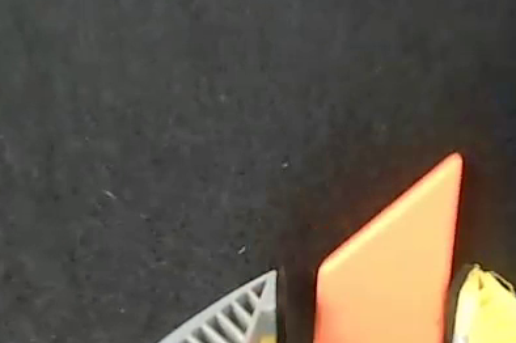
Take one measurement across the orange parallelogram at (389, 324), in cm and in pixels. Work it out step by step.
Real size ≈ 2.5 cm
Edge pixels: (315, 316), (443, 330)
Size in the image = √((443 - 315)² + (330 - 316)²) = 129 px
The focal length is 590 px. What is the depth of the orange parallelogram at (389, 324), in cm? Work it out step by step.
Depth = focal length × real size / size in the image = 590 × 2.5 / 129 = 11.4 cm
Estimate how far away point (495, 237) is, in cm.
11.5
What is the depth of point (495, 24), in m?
0.107
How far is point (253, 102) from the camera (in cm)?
11.4
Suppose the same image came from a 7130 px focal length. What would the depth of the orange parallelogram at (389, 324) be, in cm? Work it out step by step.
Depth = focal length × real size / size in the image = 7130 × 2.5 / 129 = 138.2 cm
